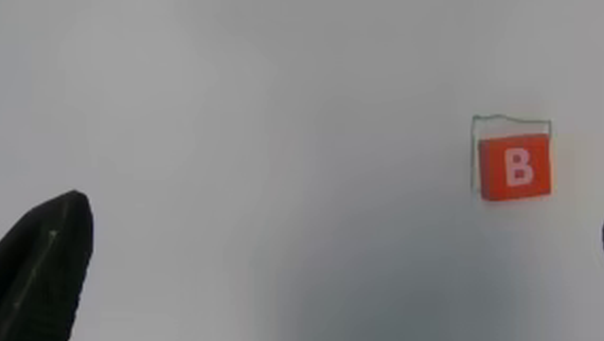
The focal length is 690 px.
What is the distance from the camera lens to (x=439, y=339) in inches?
13.49

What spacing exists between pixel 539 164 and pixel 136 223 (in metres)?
0.194

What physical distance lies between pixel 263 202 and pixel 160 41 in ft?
0.294

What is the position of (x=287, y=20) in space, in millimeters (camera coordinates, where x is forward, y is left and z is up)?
(329, 7, 70)

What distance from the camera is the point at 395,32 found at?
334mm

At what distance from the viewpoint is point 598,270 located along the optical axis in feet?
1.141

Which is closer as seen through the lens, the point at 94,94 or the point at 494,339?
the point at 94,94

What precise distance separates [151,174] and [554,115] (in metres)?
0.198

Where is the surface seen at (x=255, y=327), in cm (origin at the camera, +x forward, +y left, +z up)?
(33.5, 2.3, -7.8)

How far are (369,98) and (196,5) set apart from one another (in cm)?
9.2

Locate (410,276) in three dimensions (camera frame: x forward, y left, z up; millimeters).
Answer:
(340, -54, -53)

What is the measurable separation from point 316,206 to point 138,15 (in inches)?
4.80

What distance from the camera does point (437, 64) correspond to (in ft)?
1.102

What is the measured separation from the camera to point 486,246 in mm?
343

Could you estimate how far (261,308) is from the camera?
0.335 m

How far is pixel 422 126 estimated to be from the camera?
0.337m

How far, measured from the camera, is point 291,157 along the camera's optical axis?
1.091ft

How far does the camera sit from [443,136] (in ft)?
1.109

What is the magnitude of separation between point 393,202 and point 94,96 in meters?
0.151
